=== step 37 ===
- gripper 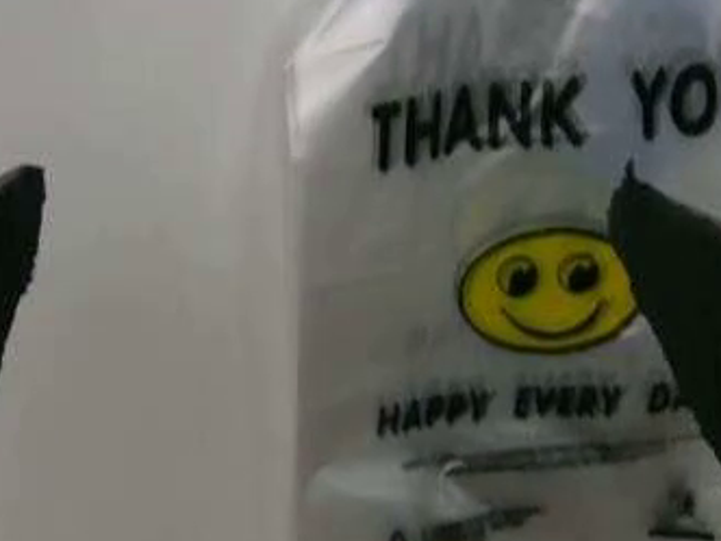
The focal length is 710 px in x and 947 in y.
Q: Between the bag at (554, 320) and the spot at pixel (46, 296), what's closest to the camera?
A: The spot at pixel (46, 296)
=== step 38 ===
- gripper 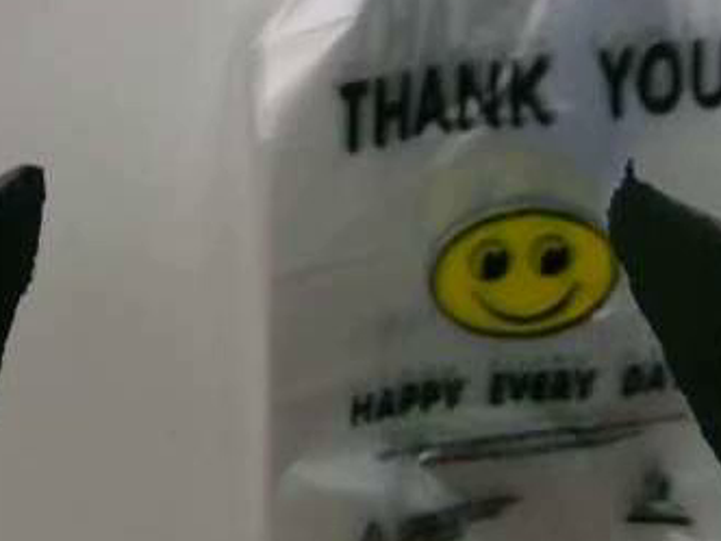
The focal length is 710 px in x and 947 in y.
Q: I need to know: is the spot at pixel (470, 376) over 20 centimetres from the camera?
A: Yes
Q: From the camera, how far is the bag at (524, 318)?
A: 44.6 centimetres
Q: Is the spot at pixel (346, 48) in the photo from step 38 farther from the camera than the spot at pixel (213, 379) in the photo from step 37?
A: No
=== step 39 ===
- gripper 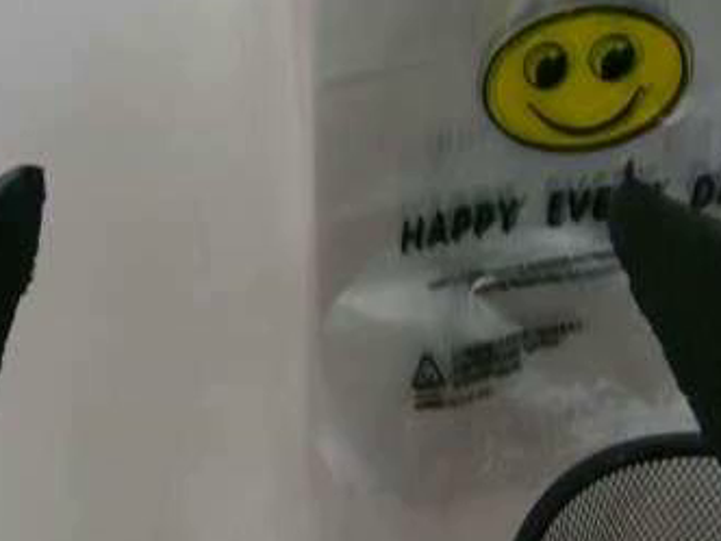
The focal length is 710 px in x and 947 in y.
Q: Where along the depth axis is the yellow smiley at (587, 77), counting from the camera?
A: 40.3 centimetres
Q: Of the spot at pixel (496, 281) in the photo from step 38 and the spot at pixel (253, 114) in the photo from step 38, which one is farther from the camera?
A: The spot at pixel (496, 281) in the photo from step 38
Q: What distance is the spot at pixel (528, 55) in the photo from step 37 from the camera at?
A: 40.9 centimetres
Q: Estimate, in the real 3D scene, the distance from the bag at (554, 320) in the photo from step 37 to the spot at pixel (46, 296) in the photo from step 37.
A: 30.3 centimetres
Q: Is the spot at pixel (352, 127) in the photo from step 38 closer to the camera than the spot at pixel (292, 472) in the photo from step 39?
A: Yes
